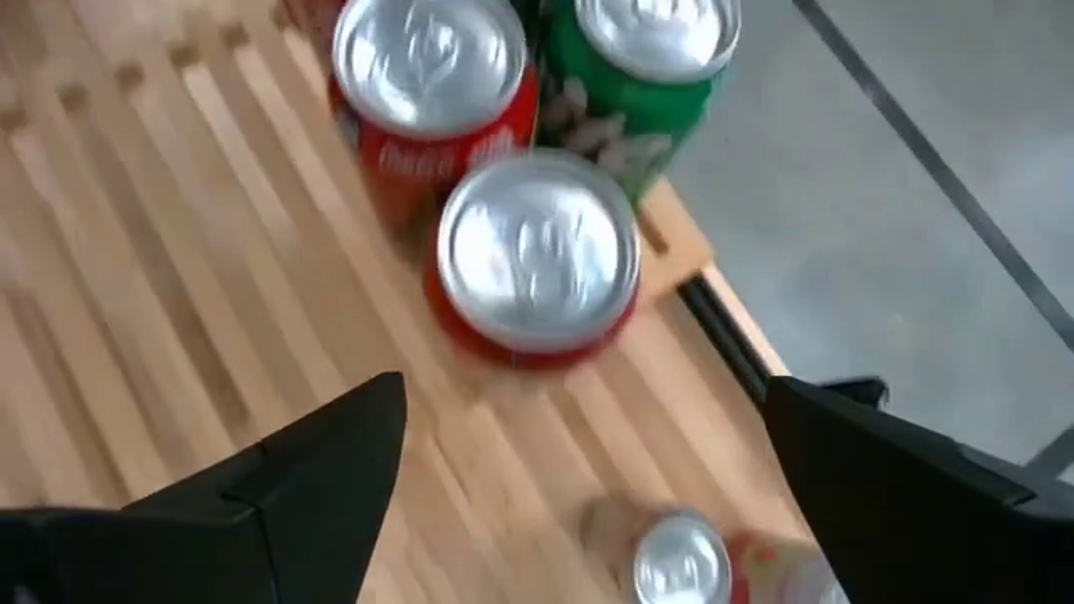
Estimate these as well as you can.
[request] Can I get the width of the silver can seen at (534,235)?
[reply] 2.1 in.
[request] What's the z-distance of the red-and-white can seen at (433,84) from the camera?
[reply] 5.9 in.
